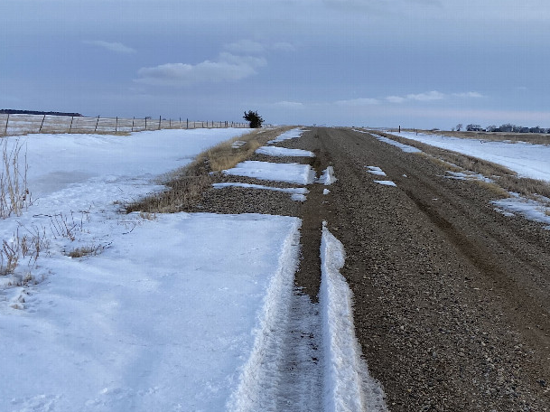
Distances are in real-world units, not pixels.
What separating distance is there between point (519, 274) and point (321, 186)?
8.76 meters

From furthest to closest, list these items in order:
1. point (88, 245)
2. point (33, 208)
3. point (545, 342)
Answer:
point (33, 208) > point (88, 245) > point (545, 342)

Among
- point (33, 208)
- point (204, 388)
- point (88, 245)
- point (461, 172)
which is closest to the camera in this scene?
point (204, 388)

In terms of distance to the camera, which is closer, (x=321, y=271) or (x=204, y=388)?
(x=204, y=388)

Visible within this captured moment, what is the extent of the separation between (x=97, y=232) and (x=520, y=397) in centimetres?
758

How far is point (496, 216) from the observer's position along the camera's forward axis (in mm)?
12490

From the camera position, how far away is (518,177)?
20.5 metres

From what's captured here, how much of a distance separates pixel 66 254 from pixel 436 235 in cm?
630

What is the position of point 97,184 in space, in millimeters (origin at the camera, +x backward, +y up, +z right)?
(-17283, 600, -5109)

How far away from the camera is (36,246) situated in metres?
8.27

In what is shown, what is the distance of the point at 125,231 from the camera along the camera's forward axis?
997cm

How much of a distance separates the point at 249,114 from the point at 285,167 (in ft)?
151

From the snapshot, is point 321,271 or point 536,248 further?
point 536,248

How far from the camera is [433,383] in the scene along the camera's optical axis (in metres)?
4.59

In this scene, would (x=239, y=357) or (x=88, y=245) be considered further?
(x=88, y=245)

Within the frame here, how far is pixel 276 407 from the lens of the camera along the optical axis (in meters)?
4.23

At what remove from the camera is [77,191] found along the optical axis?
15.8m

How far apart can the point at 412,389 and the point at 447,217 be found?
8.30 meters

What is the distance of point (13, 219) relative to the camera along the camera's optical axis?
1129 cm

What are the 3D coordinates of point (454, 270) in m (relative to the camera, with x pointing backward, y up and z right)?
(-8.05, -0.95, 2.64)

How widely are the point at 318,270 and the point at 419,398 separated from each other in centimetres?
364

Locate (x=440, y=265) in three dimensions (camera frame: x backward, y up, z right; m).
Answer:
(-8.30, -0.89, 2.50)

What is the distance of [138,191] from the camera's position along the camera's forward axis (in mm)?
15774
